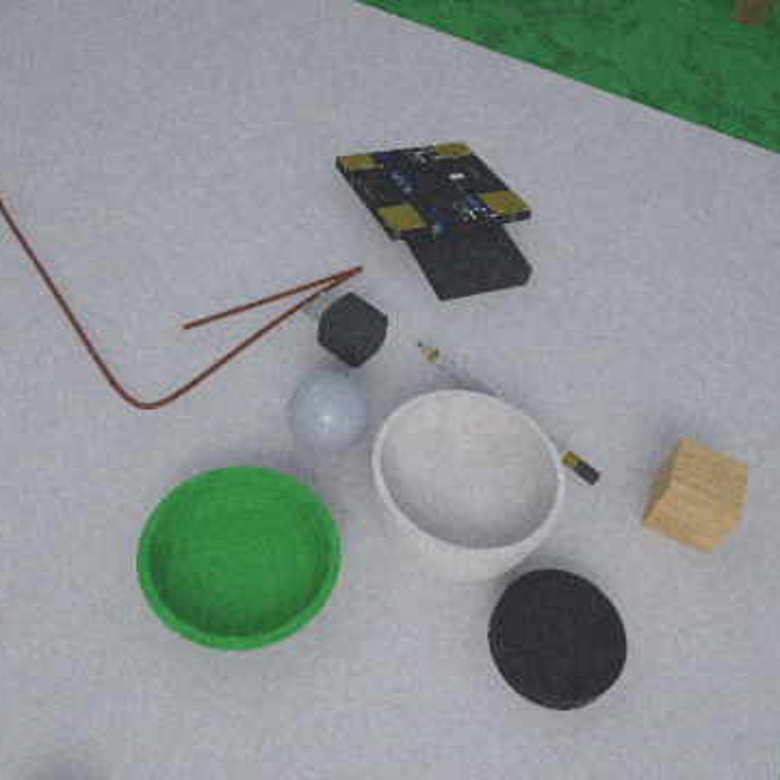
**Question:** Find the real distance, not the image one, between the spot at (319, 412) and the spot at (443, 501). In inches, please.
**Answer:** 2.8

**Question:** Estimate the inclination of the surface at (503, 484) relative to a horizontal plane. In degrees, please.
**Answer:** 0

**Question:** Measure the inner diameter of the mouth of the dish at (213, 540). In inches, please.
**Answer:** 2.8

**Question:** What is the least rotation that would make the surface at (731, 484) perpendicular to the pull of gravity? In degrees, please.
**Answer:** 0

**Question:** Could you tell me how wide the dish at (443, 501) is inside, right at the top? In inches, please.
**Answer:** 3.2

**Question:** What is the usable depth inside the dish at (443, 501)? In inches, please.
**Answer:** 0.9

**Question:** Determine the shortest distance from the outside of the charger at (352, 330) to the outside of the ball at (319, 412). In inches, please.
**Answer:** 0.9

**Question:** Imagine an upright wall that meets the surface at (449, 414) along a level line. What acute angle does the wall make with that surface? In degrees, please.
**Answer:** 6

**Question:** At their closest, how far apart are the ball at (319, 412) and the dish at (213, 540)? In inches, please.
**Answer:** 0.7

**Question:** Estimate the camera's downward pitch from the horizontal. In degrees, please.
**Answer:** 51

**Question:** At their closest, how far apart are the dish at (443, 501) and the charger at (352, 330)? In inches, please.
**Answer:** 1.7

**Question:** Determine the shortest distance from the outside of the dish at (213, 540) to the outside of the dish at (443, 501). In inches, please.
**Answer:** 0.8

